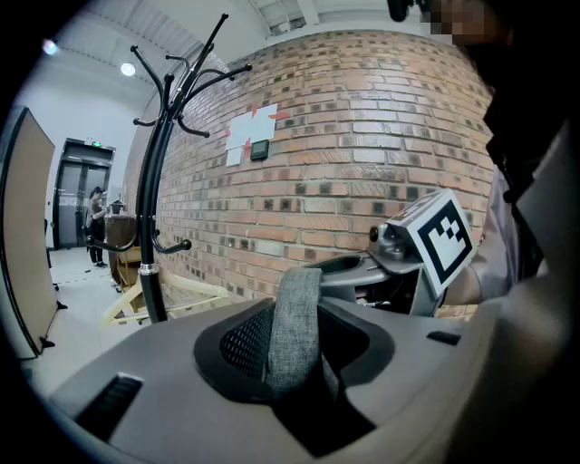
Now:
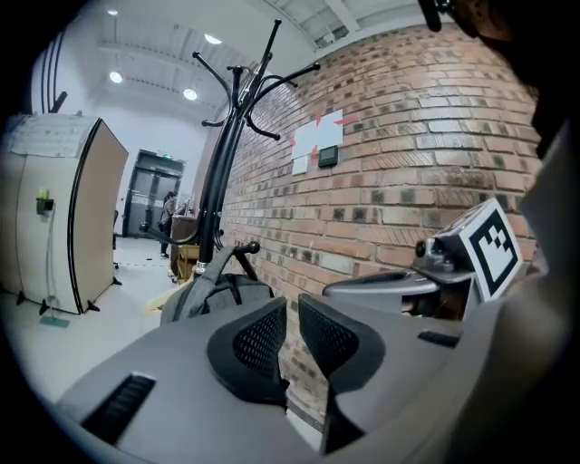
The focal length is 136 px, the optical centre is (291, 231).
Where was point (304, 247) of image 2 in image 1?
[240, 236]
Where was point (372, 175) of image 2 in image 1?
[297, 169]
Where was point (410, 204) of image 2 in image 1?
[327, 195]
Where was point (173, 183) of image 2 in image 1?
[102, 175]
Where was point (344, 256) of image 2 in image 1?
[275, 241]
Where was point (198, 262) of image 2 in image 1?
[142, 264]
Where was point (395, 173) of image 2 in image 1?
[316, 168]
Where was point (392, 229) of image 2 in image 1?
[312, 216]
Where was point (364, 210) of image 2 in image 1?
[290, 201]
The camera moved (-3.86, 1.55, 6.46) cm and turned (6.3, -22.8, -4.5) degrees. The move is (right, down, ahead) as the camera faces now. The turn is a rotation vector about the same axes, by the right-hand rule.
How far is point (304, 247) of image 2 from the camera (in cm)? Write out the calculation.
Match in image 1: (240, 236)
Lens distortion: small
Corrected for the turn = (240, 236) rotated by (-6.3, 22.8, 4.5) degrees = (295, 249)
Disparity in x = 295 - 304 = -9 px, too small to triangulate
Estimated depth ≈ 56.7 cm
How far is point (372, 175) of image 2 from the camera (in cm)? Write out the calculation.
Match in image 1: (297, 169)
Lens distortion: too large to triangulate
Estimated depth ≈ 39.7 cm
